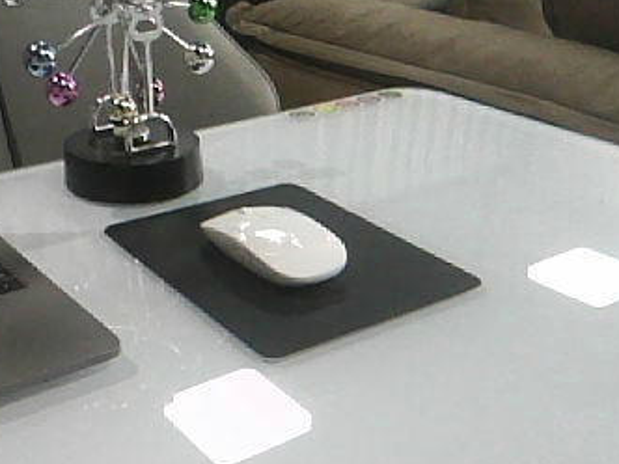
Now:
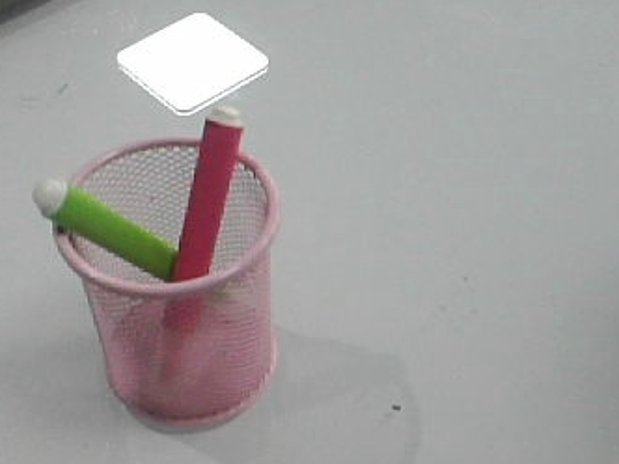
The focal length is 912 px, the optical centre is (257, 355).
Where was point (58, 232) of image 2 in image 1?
out of view
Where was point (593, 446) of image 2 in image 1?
out of view
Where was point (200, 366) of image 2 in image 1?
out of view
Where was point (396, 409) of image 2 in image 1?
out of view
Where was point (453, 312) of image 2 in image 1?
out of view
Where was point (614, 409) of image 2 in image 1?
out of view
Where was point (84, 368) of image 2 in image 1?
out of view
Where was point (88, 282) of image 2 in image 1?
out of view
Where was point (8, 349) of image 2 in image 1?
out of view
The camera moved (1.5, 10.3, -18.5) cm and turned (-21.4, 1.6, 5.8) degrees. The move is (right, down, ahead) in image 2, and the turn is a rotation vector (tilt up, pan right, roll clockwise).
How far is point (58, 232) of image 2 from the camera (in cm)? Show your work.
Match in image 1: out of view, so can't triangulate
Depth by eye ≈ 35.0 cm
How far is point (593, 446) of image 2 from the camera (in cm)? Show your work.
Match in image 1: out of view, so can't triangulate
Depth by eye ≈ 39.9 cm
